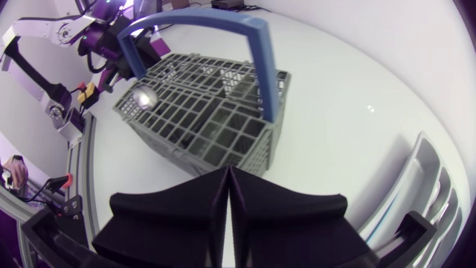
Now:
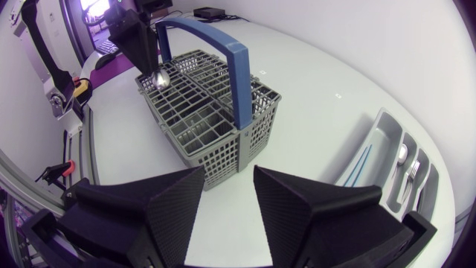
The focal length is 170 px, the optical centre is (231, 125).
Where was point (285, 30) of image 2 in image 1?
[310, 22]
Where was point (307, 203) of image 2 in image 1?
on the gripper
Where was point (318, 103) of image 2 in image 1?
[346, 120]
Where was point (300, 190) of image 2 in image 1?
on the gripper
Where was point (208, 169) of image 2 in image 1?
hidden
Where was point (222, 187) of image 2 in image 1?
hidden
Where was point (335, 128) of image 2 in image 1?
[362, 156]
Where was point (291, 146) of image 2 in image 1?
[302, 182]
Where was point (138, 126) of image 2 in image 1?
[133, 140]
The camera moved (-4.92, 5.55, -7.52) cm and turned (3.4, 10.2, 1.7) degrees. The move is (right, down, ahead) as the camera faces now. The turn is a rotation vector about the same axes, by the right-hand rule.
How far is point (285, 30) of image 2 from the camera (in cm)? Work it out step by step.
In image 1: (310, 22)
Lens distortion: too large to triangulate
Depth by eye ≈ 72.4 cm
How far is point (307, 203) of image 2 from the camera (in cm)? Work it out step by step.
In image 1: it moves with the camera, so can't triangulate
Depth by eye ≈ 5.2 cm
